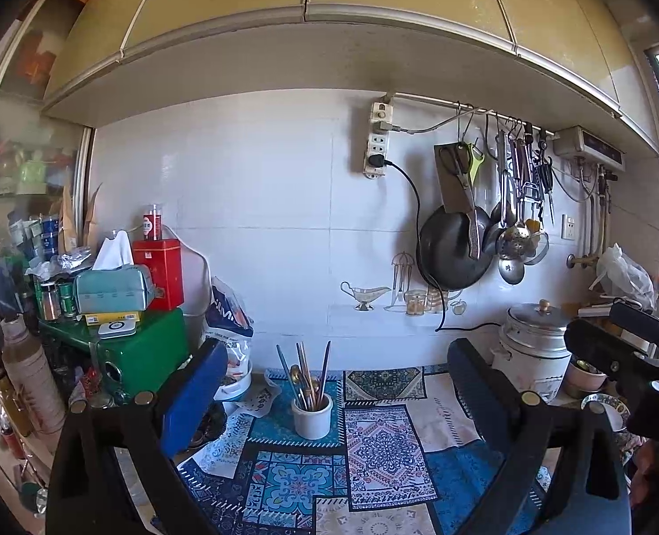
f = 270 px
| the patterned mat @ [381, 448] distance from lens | 20 inches |
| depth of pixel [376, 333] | 29 inches |
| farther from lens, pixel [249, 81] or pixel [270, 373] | pixel [270, 373] |
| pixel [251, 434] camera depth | 22 inches |
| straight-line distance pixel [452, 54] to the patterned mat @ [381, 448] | 34 inches |
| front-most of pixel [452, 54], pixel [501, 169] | pixel [452, 54] |
